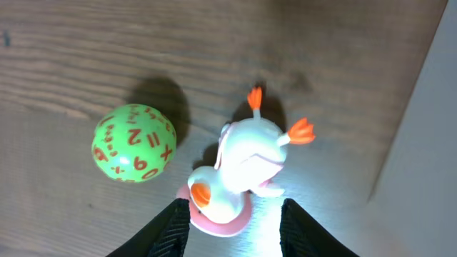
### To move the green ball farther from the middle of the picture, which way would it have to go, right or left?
left

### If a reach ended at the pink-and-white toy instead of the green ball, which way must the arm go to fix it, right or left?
left

